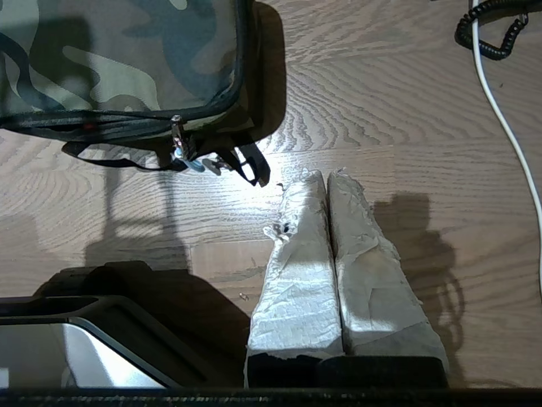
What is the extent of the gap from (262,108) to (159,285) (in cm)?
31.9

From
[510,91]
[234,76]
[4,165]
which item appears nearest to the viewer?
[234,76]

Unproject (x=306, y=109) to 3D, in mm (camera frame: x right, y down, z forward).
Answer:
(54, -140, 546)

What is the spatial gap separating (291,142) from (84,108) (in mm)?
275

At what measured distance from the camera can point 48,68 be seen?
0.401 meters

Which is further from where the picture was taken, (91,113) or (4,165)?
(4,165)

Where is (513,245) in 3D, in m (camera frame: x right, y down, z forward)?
(0.359, 0.062, 0.514)

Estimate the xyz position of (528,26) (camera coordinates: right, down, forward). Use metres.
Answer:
(0.369, -0.254, 0.496)

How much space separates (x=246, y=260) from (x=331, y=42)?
35.3cm

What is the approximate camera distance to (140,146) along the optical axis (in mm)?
480

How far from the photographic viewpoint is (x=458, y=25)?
1.625 feet

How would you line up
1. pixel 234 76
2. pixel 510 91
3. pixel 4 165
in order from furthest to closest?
pixel 4 165 → pixel 510 91 → pixel 234 76

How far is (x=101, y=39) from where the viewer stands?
391mm

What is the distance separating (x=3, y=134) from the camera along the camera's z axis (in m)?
0.606

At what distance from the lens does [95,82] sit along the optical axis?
0.397m

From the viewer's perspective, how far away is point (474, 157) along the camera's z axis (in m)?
0.516

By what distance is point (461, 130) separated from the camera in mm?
517

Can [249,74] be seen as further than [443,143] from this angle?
No

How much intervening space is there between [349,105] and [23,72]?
0.404 meters

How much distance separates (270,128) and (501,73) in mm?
345

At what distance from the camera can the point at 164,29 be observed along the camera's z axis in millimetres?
385

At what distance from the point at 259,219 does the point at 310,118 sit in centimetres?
17.1

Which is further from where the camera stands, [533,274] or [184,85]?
[533,274]
